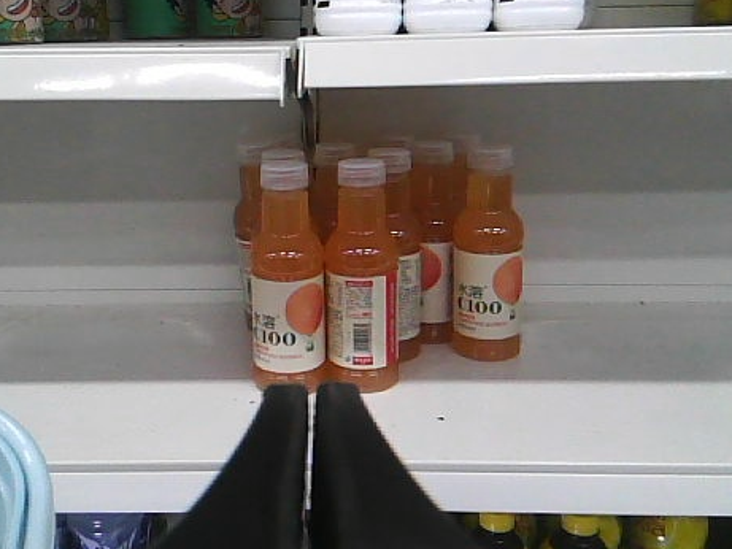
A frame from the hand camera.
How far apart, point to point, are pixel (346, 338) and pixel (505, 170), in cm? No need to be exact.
21cm
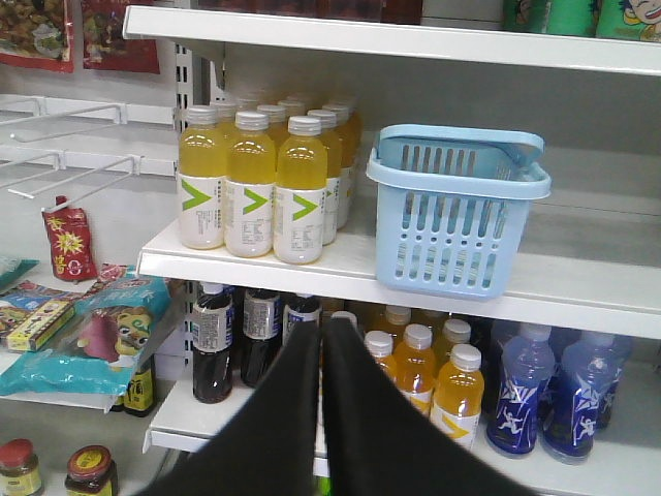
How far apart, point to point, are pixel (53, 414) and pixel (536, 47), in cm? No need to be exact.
117cm
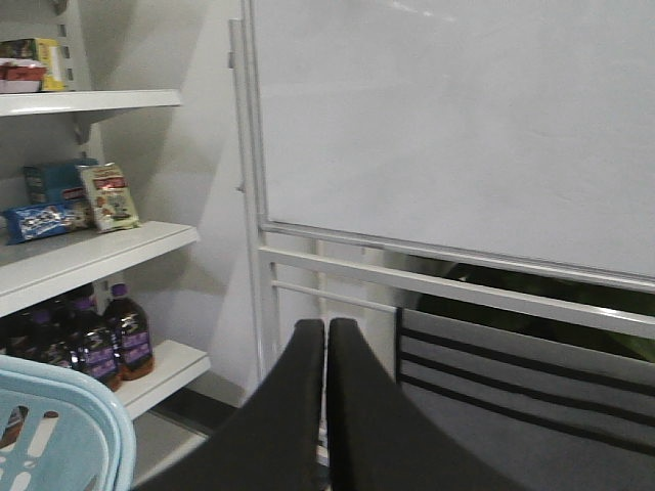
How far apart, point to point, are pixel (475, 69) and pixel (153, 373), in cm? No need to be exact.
91cm
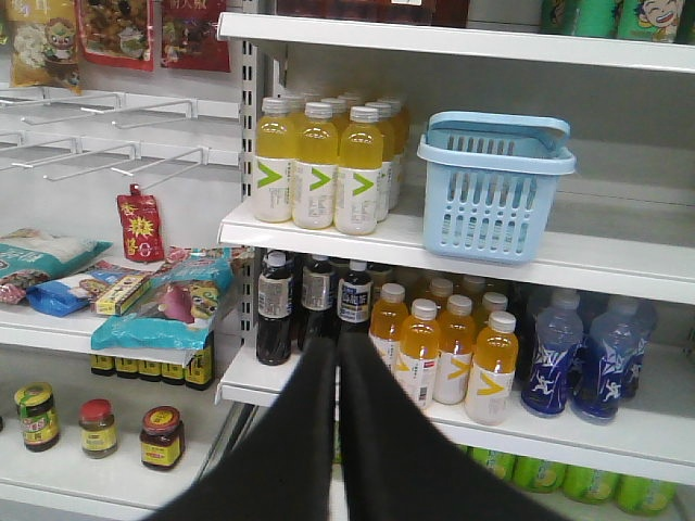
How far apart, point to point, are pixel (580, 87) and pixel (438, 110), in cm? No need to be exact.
26cm
